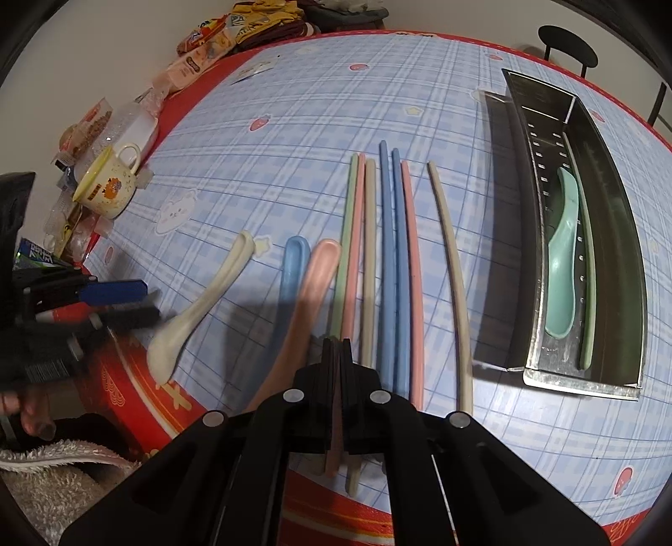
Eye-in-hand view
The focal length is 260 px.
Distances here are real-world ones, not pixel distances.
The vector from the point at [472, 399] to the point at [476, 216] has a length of 115 mm.
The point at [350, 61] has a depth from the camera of 275 mm.
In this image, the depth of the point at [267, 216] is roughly 194 mm.
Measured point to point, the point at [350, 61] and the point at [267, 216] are 289 mm apart.
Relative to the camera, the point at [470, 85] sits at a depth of 205 mm.
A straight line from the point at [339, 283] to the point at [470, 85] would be 281 mm long.
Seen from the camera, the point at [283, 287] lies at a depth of 161 mm.
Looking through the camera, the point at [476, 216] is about 151 mm away.
